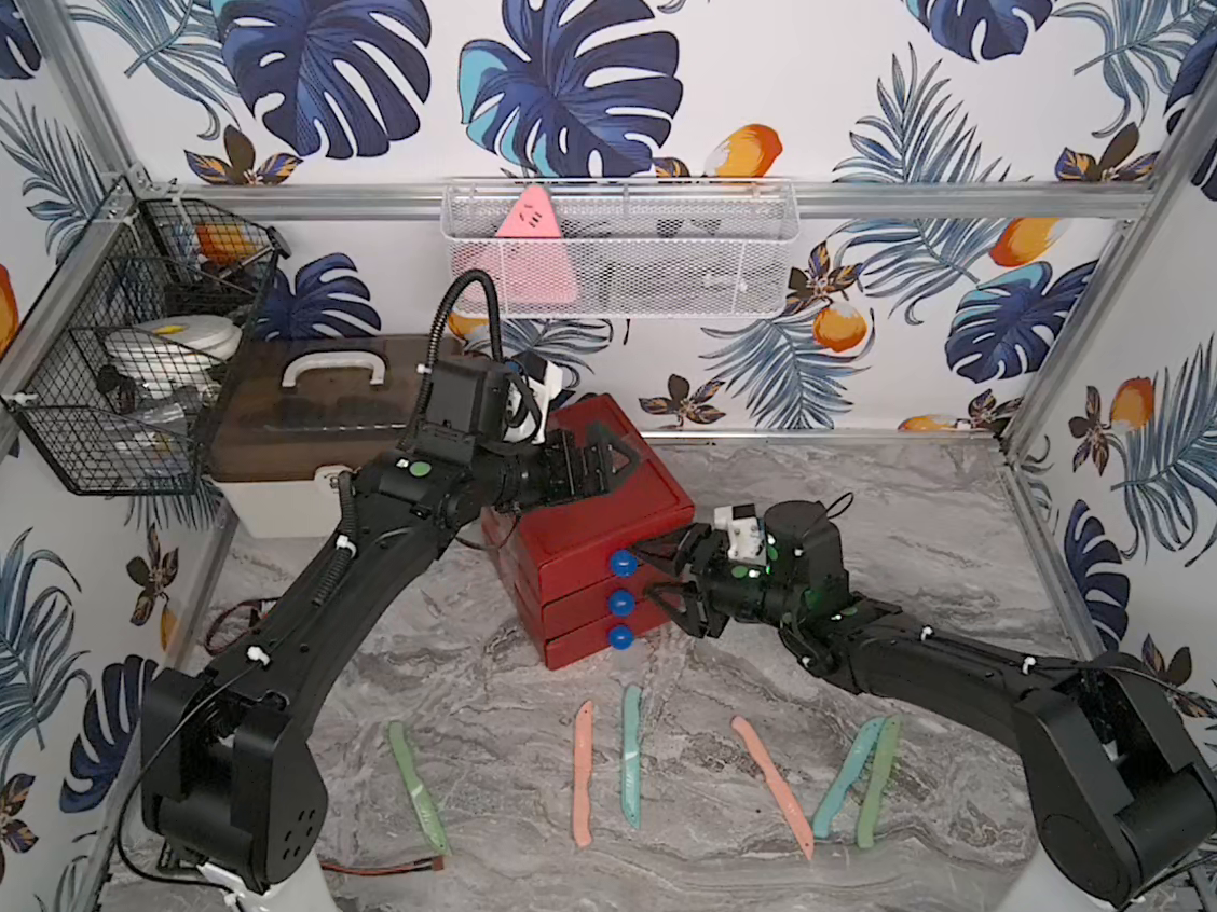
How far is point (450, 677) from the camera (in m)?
0.98
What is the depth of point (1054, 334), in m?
1.12
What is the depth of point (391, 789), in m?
0.90
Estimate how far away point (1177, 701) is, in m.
0.93
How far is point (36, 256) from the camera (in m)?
0.82
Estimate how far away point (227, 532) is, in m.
1.19
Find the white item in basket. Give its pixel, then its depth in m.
(177, 357), 0.817 m
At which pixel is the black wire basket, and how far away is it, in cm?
(122, 382), 84.0 cm
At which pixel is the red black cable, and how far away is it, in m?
(435, 864), 0.845 m
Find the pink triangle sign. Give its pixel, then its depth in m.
(533, 220), 0.901 m
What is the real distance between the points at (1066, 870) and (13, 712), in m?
0.89
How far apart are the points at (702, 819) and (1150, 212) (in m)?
0.87
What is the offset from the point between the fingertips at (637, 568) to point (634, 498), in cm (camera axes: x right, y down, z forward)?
-0.2, -7.6, 0.1
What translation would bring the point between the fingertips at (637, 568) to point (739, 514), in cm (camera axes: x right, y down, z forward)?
11.3, -5.9, 1.0
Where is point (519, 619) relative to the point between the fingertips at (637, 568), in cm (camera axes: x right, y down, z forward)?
-14.1, 7.3, 15.3
